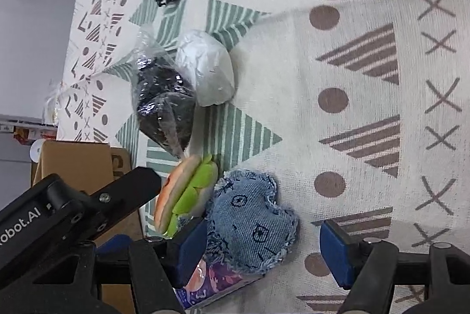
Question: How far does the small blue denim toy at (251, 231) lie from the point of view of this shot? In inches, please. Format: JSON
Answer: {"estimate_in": 6.7}

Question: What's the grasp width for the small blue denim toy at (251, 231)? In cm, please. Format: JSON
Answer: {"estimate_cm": 5.3}

